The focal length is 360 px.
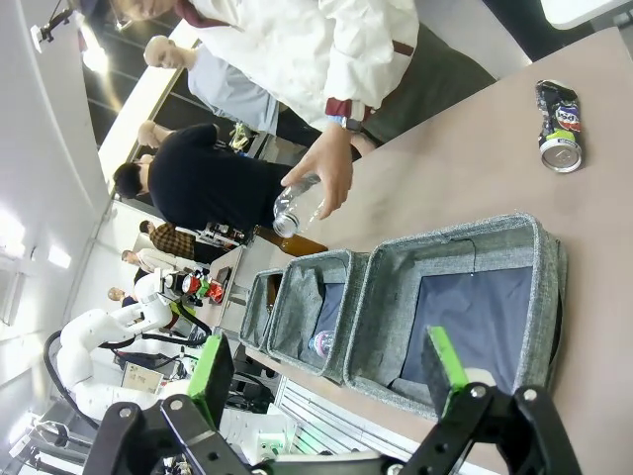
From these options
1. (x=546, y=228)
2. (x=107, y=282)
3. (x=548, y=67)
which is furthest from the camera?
(x=107, y=282)

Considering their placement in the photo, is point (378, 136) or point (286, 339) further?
point (378, 136)

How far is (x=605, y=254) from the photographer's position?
29.8 centimetres

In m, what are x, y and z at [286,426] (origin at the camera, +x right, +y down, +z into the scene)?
(-0.095, 0.561, 1.014)

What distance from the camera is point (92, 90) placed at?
13.818ft

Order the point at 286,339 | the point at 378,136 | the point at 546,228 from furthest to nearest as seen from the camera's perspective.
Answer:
the point at 378,136 → the point at 286,339 → the point at 546,228

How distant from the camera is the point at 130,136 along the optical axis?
198.13 inches

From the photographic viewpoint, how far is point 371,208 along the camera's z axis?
2.613 feet

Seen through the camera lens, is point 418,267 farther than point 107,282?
No

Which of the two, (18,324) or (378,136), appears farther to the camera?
(18,324)

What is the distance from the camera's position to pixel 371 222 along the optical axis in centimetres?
77.5

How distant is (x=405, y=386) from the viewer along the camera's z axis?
0.48 m

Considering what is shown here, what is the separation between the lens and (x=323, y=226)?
3.250 ft

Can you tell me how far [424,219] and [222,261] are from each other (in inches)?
91.78

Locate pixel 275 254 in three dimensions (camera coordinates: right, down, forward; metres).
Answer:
(-0.150, 0.036, 1.284)

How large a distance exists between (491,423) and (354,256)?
0.50 meters

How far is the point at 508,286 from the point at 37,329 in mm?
4707

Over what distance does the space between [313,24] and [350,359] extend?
0.62 m

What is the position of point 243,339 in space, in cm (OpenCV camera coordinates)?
(-22.4, 29.1, 105.7)

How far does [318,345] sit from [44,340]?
4.67 m

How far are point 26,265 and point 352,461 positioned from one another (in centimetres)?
399.2

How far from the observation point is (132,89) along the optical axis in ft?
16.59

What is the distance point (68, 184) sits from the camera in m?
3.53
